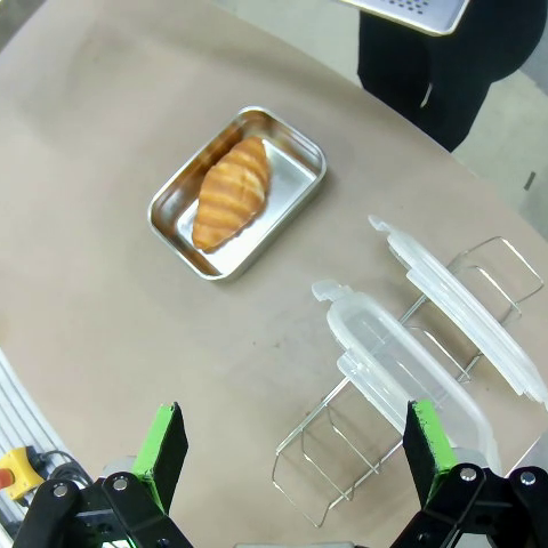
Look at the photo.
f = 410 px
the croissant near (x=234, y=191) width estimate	0.073 m.
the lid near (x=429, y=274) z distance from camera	0.282 m.
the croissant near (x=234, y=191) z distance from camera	0.440 m.
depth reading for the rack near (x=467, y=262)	0.425 m.
